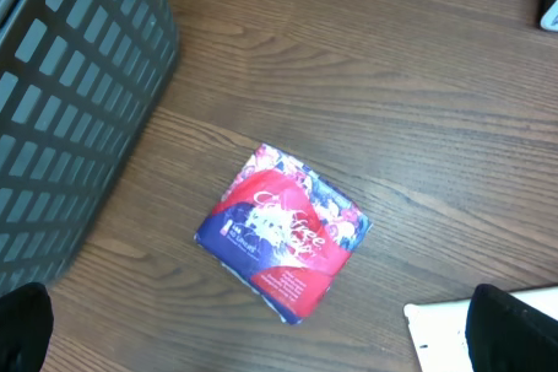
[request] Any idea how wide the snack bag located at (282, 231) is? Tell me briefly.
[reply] Best guess: 12.9 cm.
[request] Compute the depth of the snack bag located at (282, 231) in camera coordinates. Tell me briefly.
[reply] Approximately 36.9 cm.
